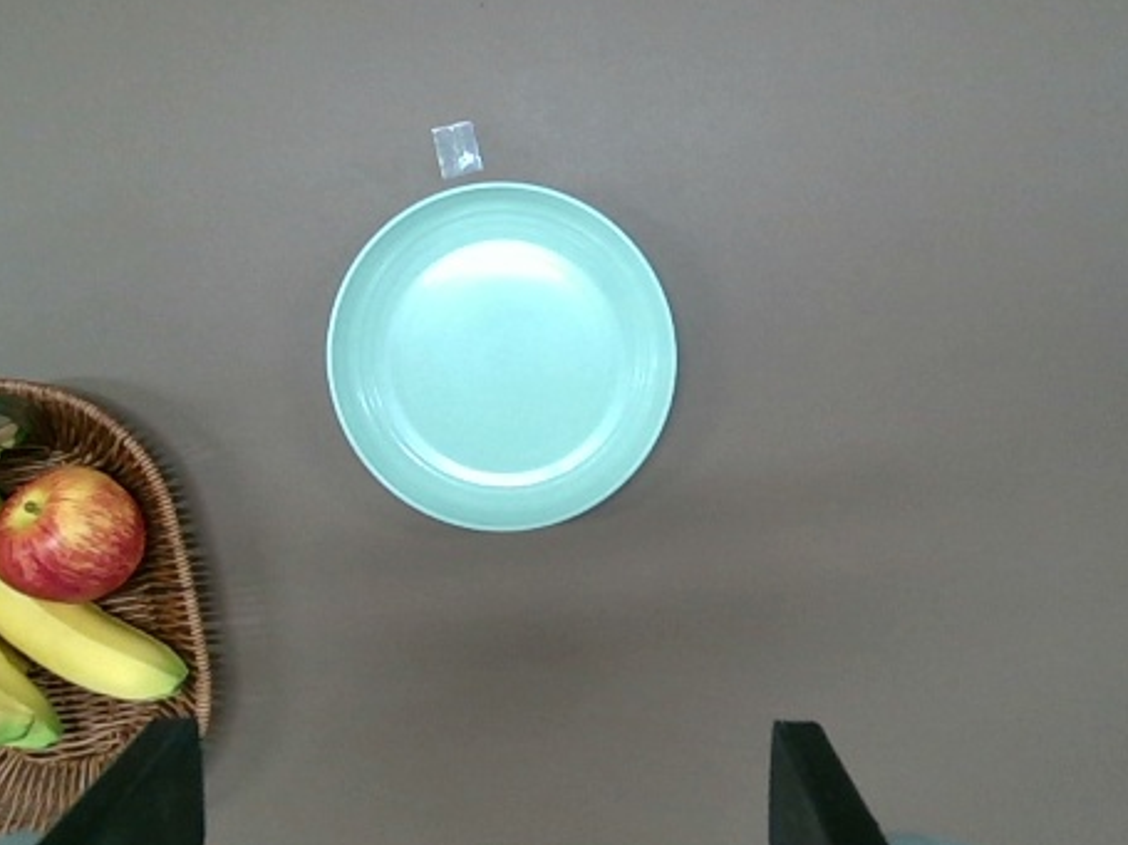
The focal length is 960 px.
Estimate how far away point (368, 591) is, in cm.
57.9
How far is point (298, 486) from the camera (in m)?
0.57
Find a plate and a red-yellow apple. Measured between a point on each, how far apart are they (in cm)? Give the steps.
Plate: at (502, 330), depth: about 56.1 cm
Red-yellow apple: at (65, 541), depth: about 50.6 cm
Offset in the image plane: about 25.5 cm
Depth offset = 56.1 - 50.6 = 5.5 cm
Total distance = sqrt(offset in the image plane^2 + depth offset^2) = sqrt(25.5^2 + 5.5^2) = 26.1 cm
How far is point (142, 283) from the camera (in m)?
0.57
